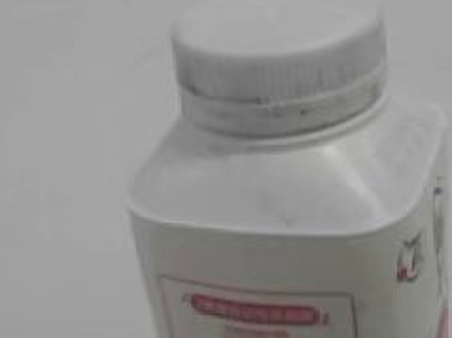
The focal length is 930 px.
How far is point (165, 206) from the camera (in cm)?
17.5
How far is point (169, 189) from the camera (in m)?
0.18
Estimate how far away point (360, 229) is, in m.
0.17
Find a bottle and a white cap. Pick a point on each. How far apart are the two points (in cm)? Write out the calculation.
Bottle: pixel (288, 202), depth ≈ 17.0 cm
White cap: pixel (275, 59), depth ≈ 16.4 cm
Difference in the image plane ≈ 2.5 cm
Depth difference = 17.0 - 16.4 = 0.6 cm
Straight-line distance = √(difference in the image plane² + depth difference²) = √(2.5² + 0.6²) = 2.6 cm
